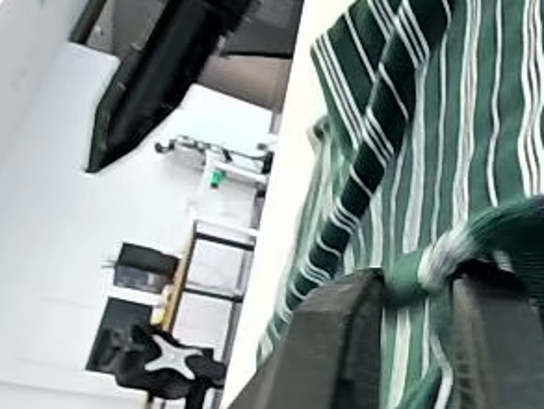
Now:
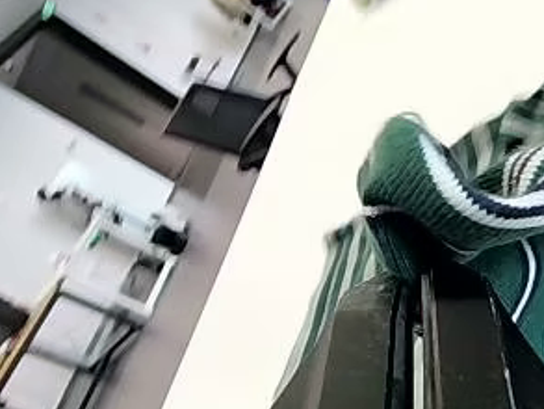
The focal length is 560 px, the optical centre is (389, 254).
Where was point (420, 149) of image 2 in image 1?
moved
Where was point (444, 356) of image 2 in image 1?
on the gripper
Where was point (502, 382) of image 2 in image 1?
on the gripper
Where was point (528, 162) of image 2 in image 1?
moved
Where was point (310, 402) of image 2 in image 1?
on the gripper
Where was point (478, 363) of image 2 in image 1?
on the gripper
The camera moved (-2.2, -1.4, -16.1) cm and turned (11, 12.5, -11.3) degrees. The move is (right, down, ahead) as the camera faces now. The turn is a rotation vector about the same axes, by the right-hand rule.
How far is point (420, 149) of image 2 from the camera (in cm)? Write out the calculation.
Match in image 1: it moved, so can't triangulate
Depth ≈ 8.2 cm
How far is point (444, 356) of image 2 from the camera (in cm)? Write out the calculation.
Match in image 1: it moves with the camera, so can't triangulate
Depth ≈ 6.7 cm
